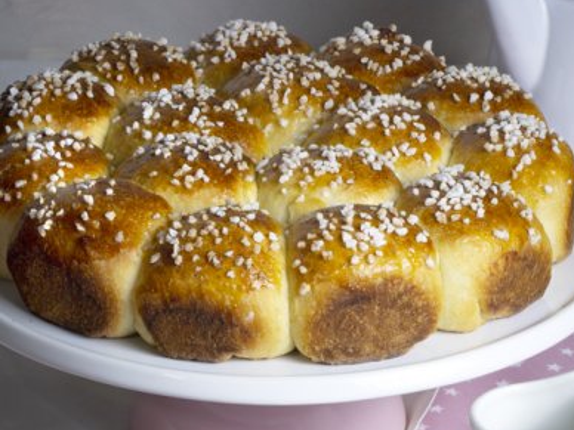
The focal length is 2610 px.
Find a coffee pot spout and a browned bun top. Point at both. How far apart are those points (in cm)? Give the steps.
Coffee pot spout: pixel (514, 16), depth: about 138.1 cm
Browned bun top: pixel (480, 246), depth: about 116.6 cm
Gap in the image plane: about 12.7 cm
Depth gap = 138.1 - 116.6 = 21.5 cm
Straight-line distance = sqrt(gap in the image plane^2 + depth gap^2) = sqrt(12.7^2 + 21.5^2) = 25.0 cm
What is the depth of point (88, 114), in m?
1.254
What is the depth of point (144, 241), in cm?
115.5
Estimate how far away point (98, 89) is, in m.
1.274
